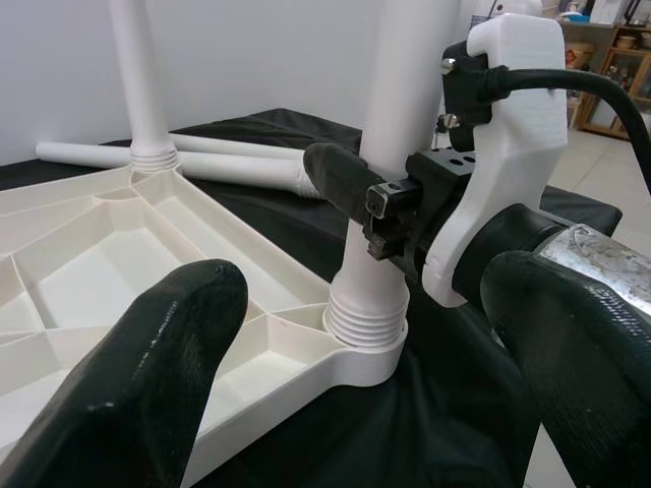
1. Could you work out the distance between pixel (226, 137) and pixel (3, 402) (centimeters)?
Straight-line distance, pixel (226, 137) to pixel (3, 402): 45.9 centimeters.
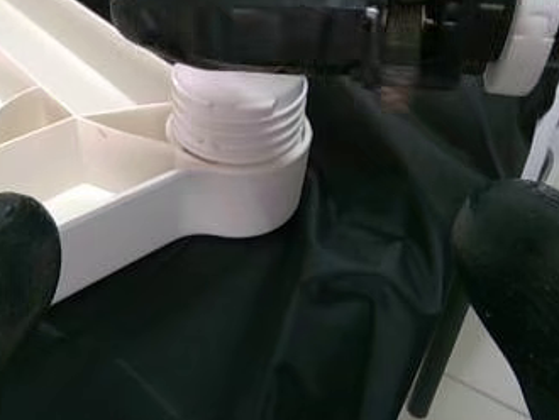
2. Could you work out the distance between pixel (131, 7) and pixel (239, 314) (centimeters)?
Straight-line distance, pixel (131, 7) to pixel (239, 314): 10.4 centimeters.
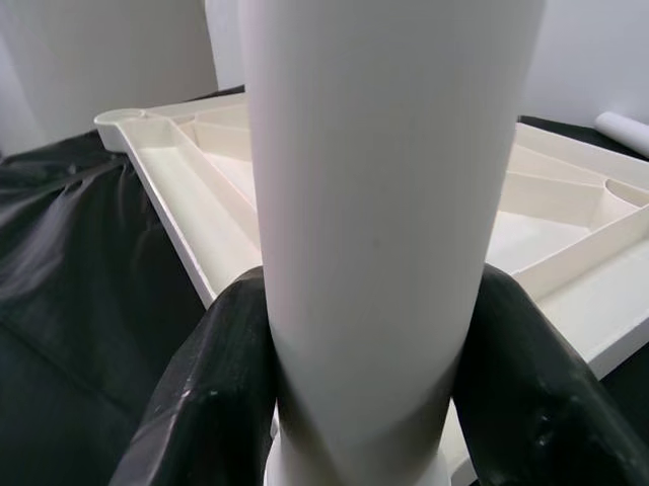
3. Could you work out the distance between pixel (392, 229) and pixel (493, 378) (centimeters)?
Straight-line distance, pixel (392, 229) to pixel (493, 378): 3.0 centimeters.
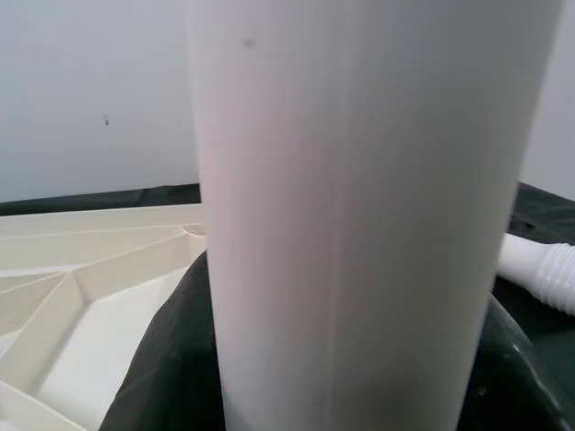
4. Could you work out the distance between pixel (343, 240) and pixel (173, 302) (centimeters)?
Straight-line distance, pixel (343, 240) to pixel (173, 302): 3.7 centimeters.
